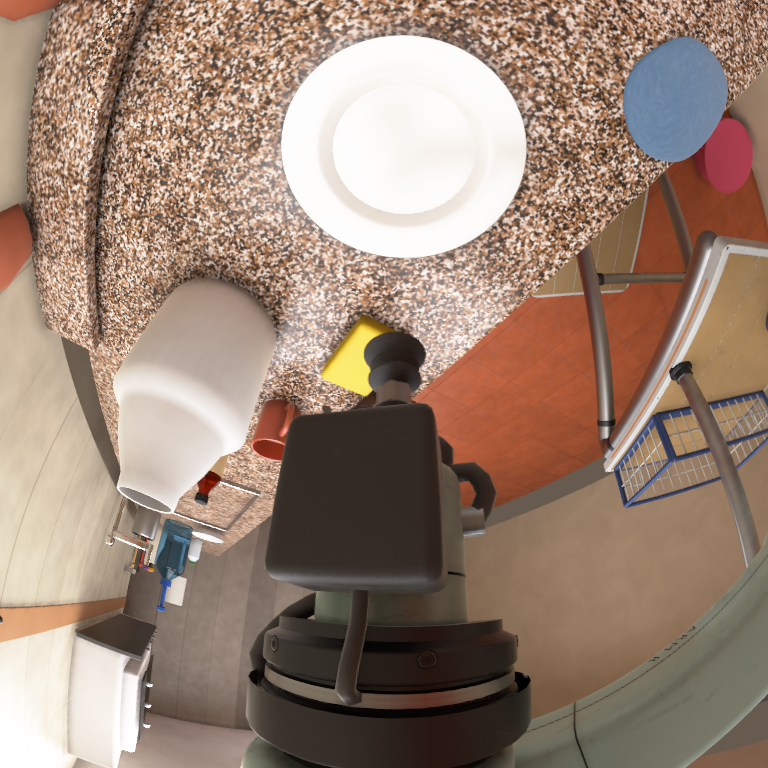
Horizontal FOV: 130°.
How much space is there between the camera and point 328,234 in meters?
0.385

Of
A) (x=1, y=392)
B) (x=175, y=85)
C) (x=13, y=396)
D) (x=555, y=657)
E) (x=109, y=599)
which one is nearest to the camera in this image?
(x=175, y=85)

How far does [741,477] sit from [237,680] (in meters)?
4.922

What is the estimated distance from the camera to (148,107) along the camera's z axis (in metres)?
0.231

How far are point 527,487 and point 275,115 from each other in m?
3.632

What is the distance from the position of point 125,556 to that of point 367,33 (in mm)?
2988

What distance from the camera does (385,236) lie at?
0.370 metres

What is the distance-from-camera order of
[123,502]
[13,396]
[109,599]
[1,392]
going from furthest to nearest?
[109,599] → [123,502] → [13,396] → [1,392]

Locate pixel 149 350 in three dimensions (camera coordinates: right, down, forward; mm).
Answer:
(-271, -39, 325)

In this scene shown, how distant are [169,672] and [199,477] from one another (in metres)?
3.243

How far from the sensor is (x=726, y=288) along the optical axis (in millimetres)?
308

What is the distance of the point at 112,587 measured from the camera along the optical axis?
1.448 meters

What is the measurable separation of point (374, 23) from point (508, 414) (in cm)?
227.7

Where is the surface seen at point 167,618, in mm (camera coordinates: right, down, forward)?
(-1932, 2093, 2065)

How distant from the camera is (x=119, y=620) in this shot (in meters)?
1.373

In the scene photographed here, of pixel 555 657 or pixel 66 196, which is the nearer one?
pixel 66 196

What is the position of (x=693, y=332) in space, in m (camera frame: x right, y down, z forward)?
(0.506, -0.084, 0.385)

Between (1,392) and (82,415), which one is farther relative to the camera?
(82,415)

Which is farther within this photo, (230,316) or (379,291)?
(379,291)

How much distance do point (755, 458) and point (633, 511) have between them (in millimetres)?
1407

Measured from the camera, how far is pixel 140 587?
2.082 m

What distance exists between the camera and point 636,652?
1820 mm

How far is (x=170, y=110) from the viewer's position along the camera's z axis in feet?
0.793
